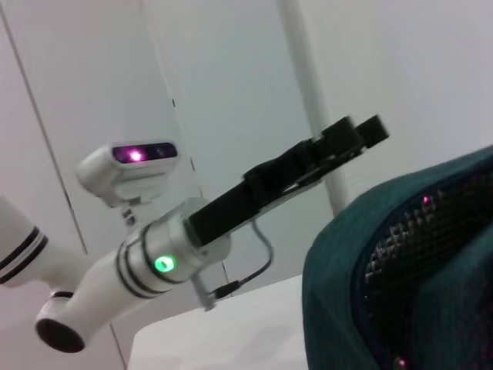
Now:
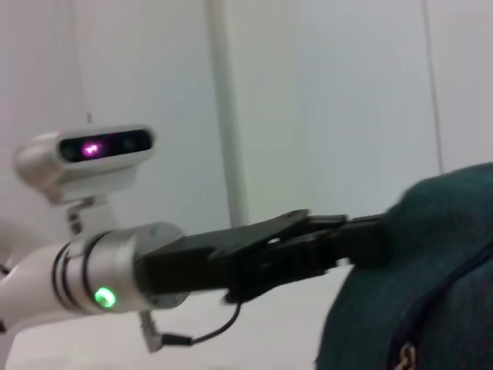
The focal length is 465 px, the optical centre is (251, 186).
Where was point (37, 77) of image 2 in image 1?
[123, 73]
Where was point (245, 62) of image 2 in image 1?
[320, 18]
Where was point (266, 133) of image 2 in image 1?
[352, 91]
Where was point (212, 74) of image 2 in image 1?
[288, 36]
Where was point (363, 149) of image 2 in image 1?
[465, 95]
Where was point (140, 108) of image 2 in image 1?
[221, 86]
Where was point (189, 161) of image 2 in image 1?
[277, 131]
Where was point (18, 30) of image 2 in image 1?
[98, 30]
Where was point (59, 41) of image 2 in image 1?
[137, 33]
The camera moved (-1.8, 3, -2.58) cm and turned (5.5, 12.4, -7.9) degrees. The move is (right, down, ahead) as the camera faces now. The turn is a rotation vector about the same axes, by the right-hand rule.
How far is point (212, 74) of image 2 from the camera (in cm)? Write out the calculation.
Same point in image 1: (288, 36)
Lens distortion: small
Corrected for the turn = (288, 36) rotated by (-5.5, -12.4, 7.9) degrees = (204, 83)
Shift in y = 83 − 74 = 9 px, too small to triangulate
Estimated depth ≈ 117.1 cm
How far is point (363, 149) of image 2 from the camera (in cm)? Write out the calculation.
Same point in image 1: (465, 95)
Lens distortion: small
Corrected for the turn = (465, 95) rotated by (-5.5, -12.4, 7.9) degrees = (358, 167)
Shift in y = 167 − 149 = 18 px
Pixels from centre = 167 − 186 = -19 px
Depth = (focal length × move down − pixels from centre × move ahead) / shift = (465 × 3 − (-19) × (-2.58)) / 18 = (1395 − 49.02) / 18 = 1345.98 / 18 = 74.8 cm
